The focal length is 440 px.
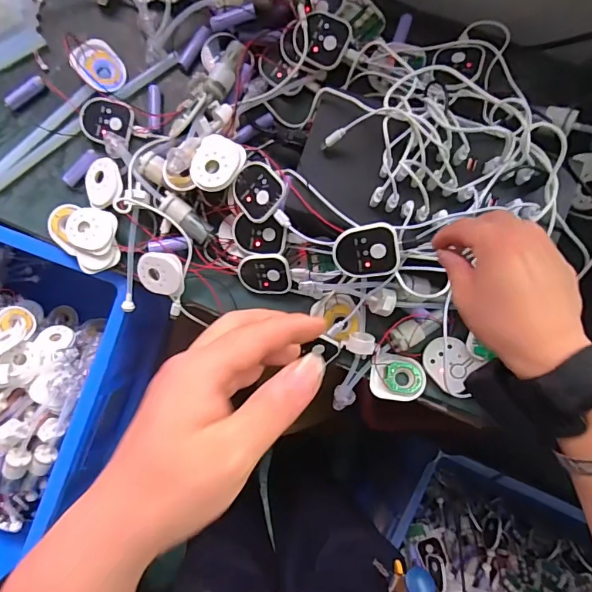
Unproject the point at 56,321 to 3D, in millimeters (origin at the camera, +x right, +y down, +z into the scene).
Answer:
(-399, 42, 700)

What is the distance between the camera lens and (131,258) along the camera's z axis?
1.609ft

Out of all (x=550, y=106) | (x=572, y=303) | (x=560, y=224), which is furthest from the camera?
(x=550, y=106)

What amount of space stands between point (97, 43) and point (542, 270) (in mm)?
513

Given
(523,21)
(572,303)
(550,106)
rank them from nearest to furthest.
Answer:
(572,303)
(550,106)
(523,21)

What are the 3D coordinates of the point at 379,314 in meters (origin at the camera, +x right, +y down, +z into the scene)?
(0.083, 0.019, 0.447)

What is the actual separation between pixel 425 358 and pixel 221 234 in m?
0.263

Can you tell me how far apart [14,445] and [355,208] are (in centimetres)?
47.3

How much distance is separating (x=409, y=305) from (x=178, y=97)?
1.185ft

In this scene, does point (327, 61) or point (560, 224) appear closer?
point (560, 224)

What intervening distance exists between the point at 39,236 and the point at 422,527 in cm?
80.2

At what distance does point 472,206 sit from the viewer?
0.393 m

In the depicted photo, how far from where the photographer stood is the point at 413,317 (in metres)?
0.468

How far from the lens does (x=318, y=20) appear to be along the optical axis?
470 millimetres

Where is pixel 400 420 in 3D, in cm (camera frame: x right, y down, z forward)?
(20.1, 24.3, 85.3)

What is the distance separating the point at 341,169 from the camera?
0.428m

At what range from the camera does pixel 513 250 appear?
27.5 centimetres

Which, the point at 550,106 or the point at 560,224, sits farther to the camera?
the point at 550,106

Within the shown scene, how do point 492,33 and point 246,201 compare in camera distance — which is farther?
point 492,33

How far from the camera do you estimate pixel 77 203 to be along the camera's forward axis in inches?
20.01

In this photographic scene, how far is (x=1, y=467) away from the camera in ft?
1.621

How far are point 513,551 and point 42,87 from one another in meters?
1.075

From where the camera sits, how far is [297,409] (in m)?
0.178
